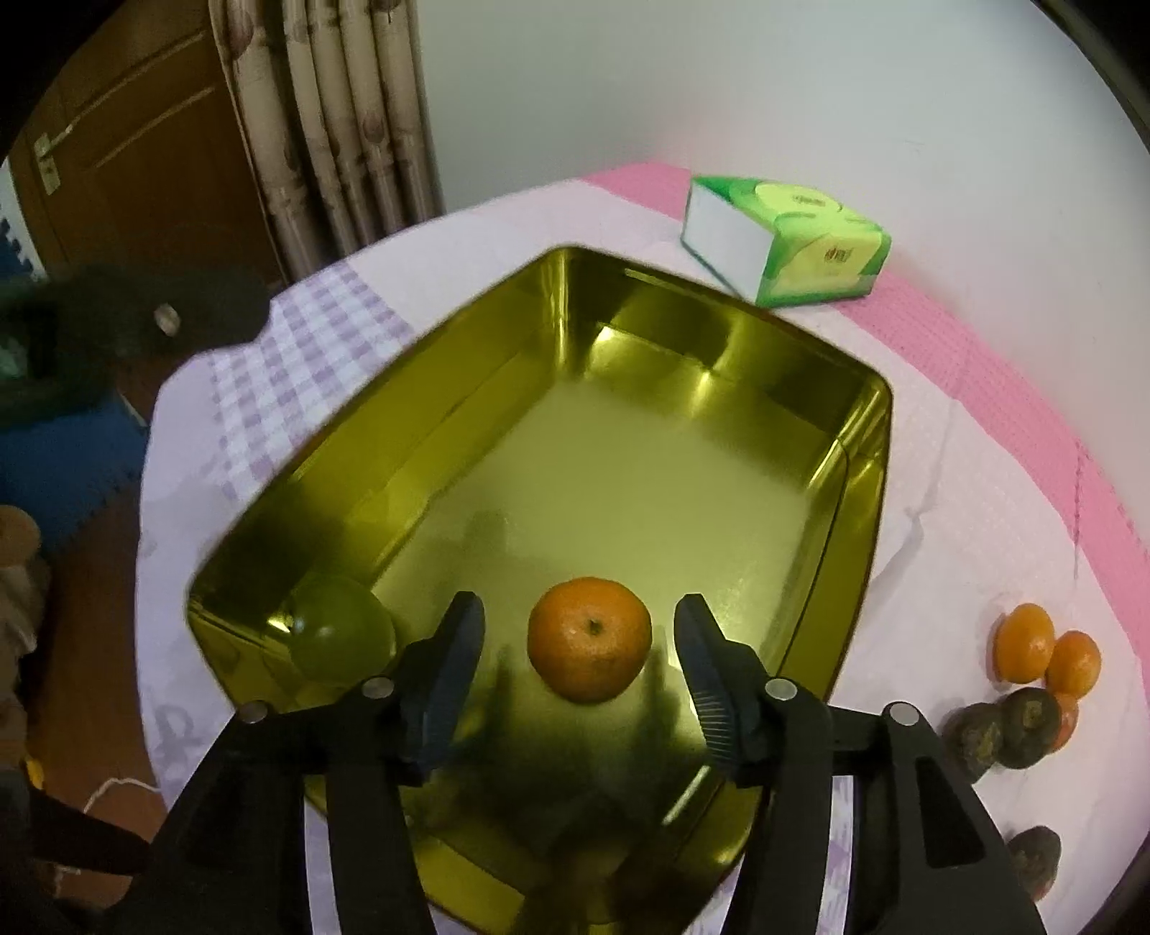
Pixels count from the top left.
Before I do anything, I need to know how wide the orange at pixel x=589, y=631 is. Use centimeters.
3.7
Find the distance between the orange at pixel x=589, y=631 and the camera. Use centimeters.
12.0
